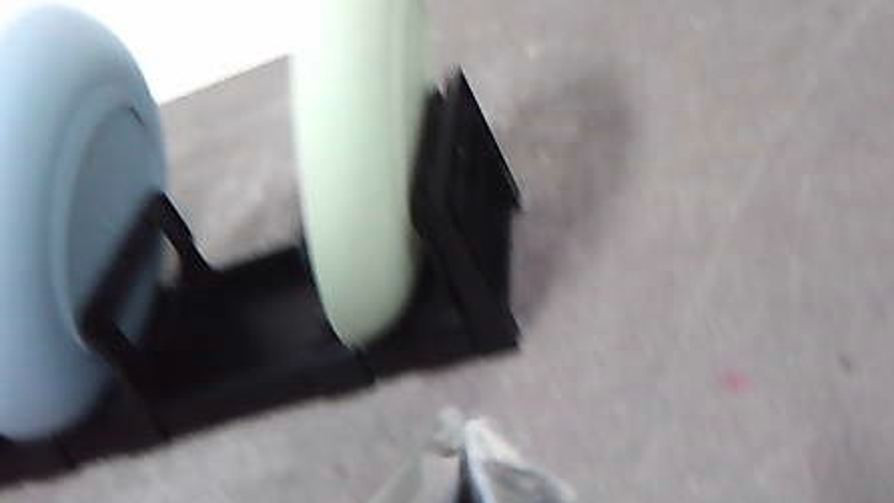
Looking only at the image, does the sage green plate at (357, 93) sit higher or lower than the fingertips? Higher
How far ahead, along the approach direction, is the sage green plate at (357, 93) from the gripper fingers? 187 millimetres
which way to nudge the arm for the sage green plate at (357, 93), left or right Left
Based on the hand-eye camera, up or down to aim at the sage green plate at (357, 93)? Up
